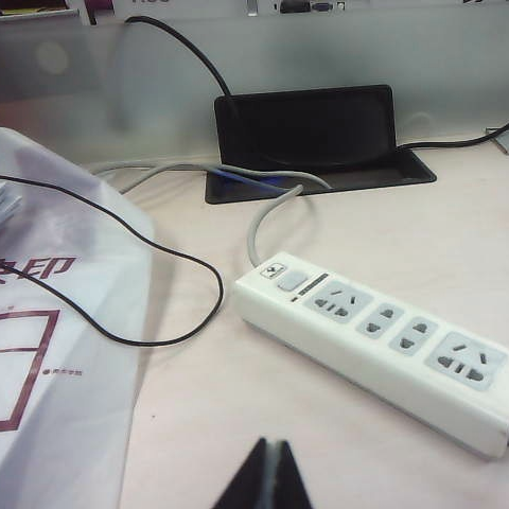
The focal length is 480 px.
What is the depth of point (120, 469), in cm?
25.1
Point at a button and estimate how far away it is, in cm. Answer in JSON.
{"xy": [295, 278], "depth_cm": 33.3}
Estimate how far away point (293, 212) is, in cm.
49.5
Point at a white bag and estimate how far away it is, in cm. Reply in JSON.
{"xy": [52, 389], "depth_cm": 27.3}
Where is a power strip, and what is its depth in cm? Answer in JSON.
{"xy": [451, 376], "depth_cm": 25.2}
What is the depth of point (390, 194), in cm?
52.4
